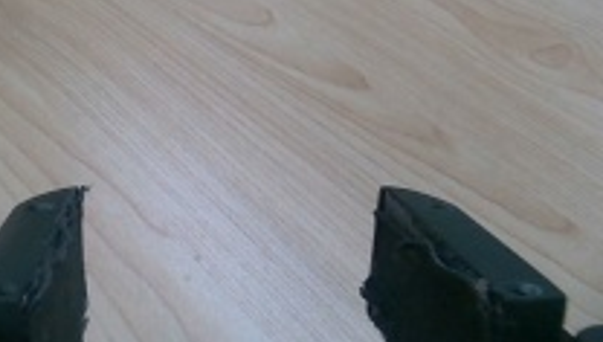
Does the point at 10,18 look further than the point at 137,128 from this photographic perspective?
Yes

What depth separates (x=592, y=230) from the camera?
21.3cm

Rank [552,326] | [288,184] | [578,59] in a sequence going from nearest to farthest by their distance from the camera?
[552,326], [288,184], [578,59]

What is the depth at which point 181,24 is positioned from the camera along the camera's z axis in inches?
10.24

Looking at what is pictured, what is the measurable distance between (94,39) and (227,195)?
0.10 metres

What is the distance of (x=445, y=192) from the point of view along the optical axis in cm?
21.9

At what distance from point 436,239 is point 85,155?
0.540 feet

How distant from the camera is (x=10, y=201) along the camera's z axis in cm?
20.9

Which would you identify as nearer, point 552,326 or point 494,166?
point 552,326

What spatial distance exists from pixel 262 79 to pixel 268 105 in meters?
0.01

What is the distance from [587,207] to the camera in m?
0.22

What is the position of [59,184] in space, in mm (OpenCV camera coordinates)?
(-86, 4, 214)

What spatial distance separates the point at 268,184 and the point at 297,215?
1.6 centimetres

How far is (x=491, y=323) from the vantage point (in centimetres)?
7.6

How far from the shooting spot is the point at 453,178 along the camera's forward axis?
0.727 feet

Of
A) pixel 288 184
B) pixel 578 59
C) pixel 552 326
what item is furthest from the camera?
pixel 578 59

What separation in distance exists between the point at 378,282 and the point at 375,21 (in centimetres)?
17.8

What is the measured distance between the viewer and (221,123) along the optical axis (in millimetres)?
232

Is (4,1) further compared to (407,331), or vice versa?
(4,1)

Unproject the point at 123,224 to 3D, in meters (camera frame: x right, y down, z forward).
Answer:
(-0.060, 0.018, 0.206)

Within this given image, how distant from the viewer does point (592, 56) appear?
0.25 meters

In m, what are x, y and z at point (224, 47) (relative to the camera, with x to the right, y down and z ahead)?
(-0.031, -0.049, 0.253)

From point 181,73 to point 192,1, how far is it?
4.1cm
